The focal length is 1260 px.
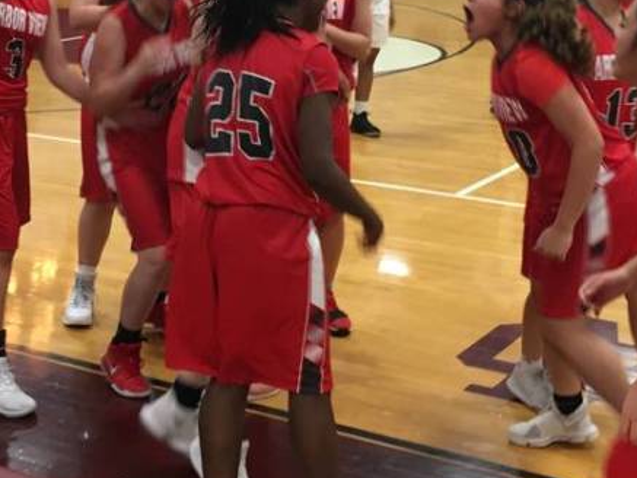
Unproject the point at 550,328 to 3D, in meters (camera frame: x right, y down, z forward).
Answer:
(0.70, 0.27, 3.92)

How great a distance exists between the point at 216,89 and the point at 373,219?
515mm

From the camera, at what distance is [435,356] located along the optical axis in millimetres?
5152

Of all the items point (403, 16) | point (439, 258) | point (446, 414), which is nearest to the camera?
point (446, 414)

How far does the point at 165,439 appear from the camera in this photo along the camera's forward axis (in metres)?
4.18

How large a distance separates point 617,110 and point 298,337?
1.68m

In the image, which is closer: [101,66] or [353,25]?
[101,66]

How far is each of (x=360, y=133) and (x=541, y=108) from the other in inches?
217

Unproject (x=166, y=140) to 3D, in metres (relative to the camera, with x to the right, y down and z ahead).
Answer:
(-0.55, -0.36, 4.53)

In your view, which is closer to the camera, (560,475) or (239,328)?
(239,328)

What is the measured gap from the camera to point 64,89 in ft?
14.8

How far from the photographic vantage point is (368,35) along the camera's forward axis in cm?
513

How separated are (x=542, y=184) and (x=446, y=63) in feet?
29.2

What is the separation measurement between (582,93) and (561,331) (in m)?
0.72

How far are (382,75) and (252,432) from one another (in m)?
7.72

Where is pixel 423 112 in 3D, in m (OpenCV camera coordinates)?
(0.84, -1.01, 10.14)

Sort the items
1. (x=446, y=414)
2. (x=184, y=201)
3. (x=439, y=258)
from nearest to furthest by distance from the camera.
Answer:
(x=184, y=201), (x=446, y=414), (x=439, y=258)

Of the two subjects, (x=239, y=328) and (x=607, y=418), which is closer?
(x=239, y=328)

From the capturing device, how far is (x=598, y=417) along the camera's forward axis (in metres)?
4.68

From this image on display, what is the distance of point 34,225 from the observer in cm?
681

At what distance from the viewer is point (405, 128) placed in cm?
949

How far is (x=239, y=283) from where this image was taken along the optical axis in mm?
3169

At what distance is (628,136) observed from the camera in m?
4.52
